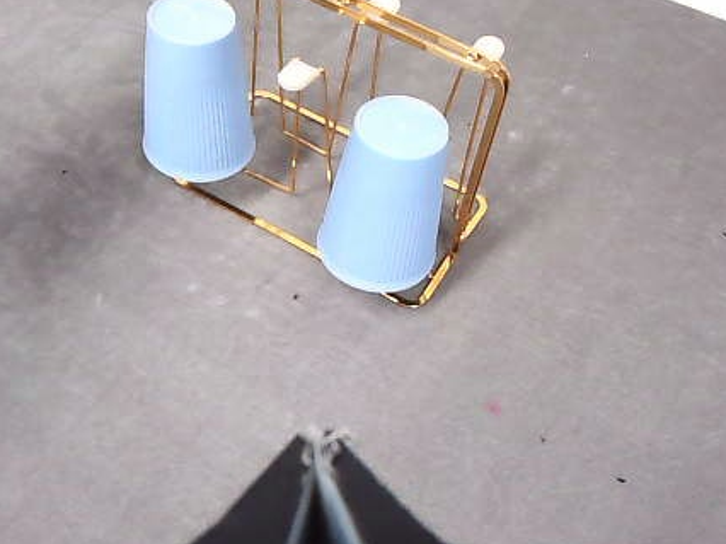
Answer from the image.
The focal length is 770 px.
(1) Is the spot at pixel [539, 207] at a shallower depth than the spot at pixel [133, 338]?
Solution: no
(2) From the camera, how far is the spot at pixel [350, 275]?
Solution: 506 mm
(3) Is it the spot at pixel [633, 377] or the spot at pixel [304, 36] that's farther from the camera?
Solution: the spot at pixel [304, 36]
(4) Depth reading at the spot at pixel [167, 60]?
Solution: 456 mm
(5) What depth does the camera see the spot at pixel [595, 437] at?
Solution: 507 mm
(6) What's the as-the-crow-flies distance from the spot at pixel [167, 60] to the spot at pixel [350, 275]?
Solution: 174 mm
